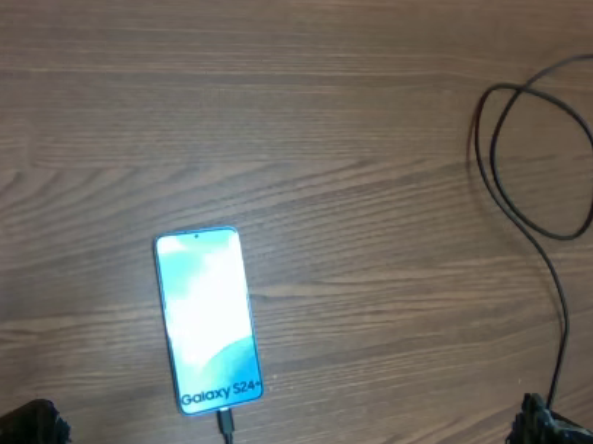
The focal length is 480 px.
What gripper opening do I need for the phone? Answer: Close to 7.6 centimeters.
